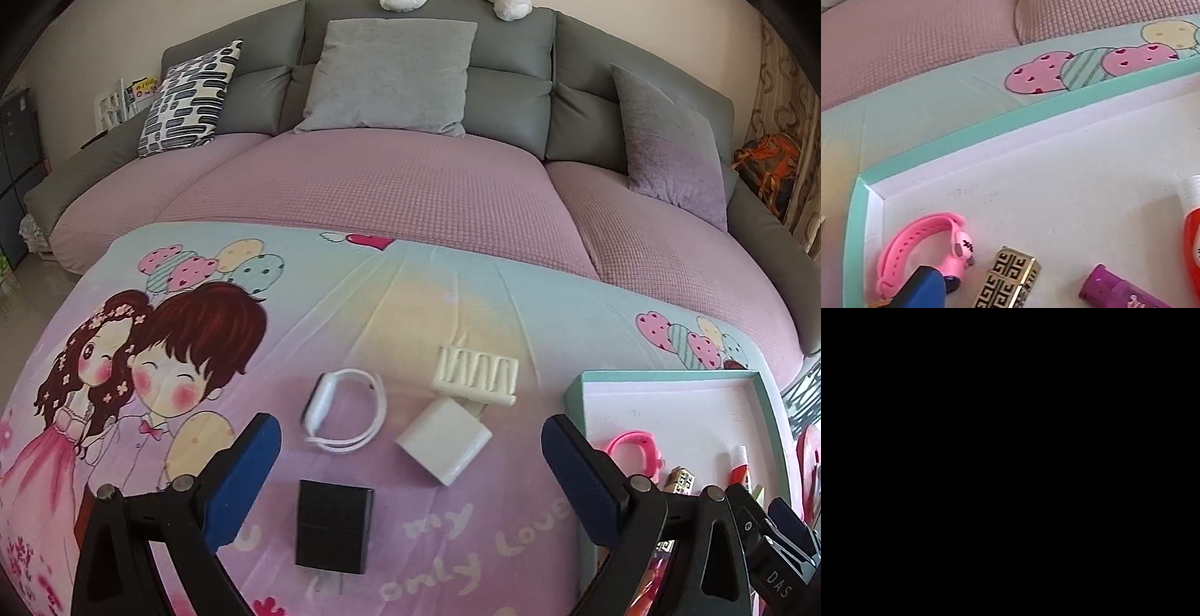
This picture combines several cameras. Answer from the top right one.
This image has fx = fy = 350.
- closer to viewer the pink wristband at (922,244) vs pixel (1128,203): pixel (1128,203)
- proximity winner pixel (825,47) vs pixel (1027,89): pixel (1027,89)
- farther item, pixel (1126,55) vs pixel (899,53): pixel (899,53)
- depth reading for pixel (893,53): 432 mm
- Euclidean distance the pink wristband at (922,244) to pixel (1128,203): 129 mm
